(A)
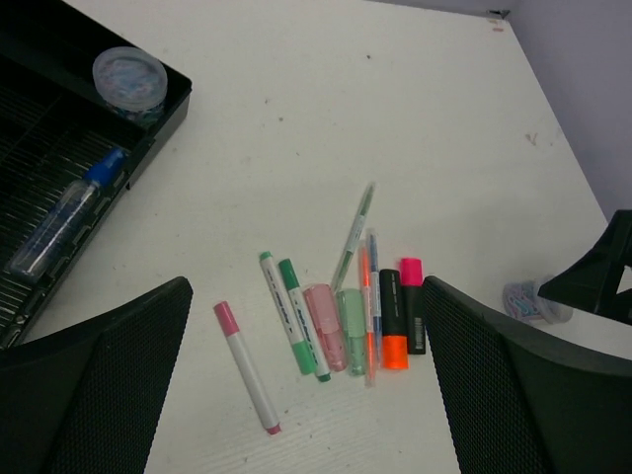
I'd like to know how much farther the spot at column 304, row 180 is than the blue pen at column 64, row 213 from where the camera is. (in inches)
5.3 inches.
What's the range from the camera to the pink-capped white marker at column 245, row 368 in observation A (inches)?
13.2 inches.
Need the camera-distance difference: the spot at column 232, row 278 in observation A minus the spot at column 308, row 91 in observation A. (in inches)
-4.5 inches.
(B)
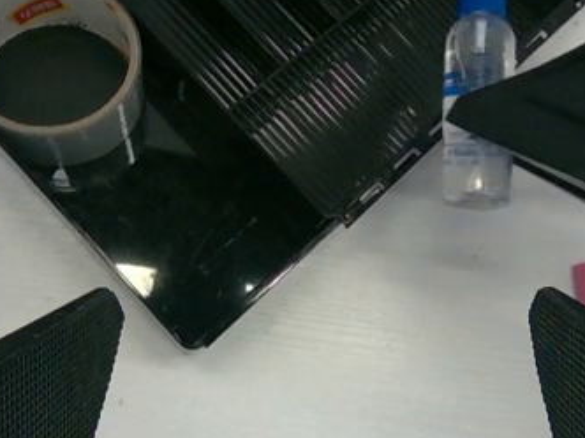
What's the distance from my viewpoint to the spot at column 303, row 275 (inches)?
14.5 inches.
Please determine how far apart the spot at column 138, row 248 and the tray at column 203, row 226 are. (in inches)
1.4 inches.
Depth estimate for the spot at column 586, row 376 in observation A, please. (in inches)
2.4 inches.
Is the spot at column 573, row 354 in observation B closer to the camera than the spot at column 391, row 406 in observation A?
Yes.
